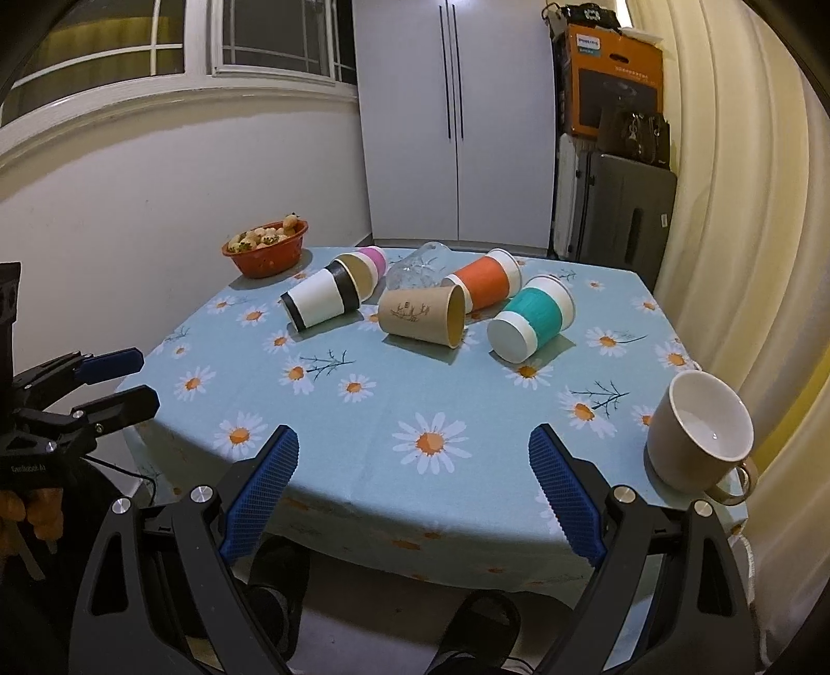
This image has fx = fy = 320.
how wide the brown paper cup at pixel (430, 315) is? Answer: 55 mm
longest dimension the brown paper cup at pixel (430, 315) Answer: 99 mm
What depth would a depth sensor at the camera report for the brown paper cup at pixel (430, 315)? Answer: 329 mm
